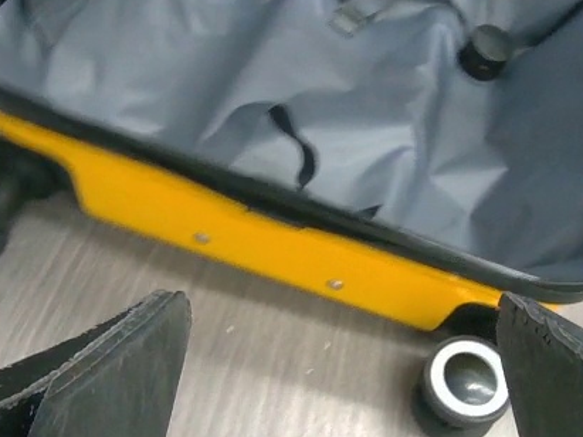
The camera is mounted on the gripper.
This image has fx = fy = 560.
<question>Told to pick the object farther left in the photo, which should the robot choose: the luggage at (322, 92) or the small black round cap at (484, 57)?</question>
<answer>The luggage.</answer>
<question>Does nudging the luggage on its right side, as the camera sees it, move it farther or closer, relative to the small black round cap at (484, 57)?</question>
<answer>Farther.</answer>
